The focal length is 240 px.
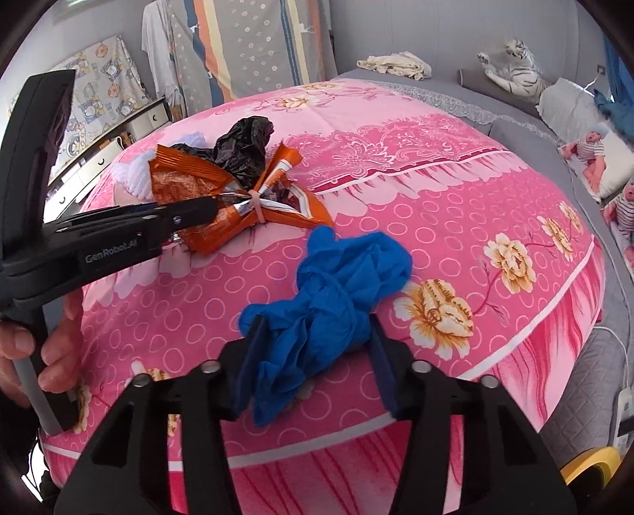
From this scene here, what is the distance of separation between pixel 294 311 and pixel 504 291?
0.13 metres

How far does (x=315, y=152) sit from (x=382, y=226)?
142 millimetres

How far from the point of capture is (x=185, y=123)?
0.44 m

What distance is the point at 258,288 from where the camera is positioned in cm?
14.8

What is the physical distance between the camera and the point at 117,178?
0.18 meters

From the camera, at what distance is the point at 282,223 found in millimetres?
184

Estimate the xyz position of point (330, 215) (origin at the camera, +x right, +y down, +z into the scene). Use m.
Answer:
(0.010, -0.032, 0.186)

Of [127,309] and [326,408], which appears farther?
[127,309]

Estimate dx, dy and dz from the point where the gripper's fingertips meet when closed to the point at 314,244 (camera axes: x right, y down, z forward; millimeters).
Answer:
(-3, -44, 15)

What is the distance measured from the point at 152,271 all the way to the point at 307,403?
158mm

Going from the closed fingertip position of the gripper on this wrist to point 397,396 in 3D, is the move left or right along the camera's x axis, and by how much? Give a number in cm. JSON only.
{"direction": "right", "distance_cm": 2.5}

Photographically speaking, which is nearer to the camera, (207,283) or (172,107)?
(207,283)

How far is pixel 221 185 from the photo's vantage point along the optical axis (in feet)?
0.53

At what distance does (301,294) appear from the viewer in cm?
11.7

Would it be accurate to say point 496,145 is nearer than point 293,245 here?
No

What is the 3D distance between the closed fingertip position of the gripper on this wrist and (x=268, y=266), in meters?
0.06

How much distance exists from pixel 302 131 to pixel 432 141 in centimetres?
17.6

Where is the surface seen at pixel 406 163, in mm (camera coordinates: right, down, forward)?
(95, -100, 232)

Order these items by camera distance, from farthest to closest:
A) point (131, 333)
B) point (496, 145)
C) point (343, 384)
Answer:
point (496, 145)
point (131, 333)
point (343, 384)

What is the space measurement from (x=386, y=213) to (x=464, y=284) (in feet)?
0.26

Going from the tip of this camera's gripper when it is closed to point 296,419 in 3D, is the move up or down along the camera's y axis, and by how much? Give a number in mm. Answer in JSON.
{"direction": "down", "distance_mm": 38}

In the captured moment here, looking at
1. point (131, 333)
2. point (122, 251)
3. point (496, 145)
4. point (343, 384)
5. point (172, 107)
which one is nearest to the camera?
point (122, 251)

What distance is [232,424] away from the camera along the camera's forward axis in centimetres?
9.1

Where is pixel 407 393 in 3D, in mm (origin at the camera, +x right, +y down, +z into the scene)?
(30, 45, 67)

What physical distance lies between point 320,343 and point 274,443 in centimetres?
5.4

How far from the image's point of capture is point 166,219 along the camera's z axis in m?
0.11

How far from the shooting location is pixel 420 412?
56 mm
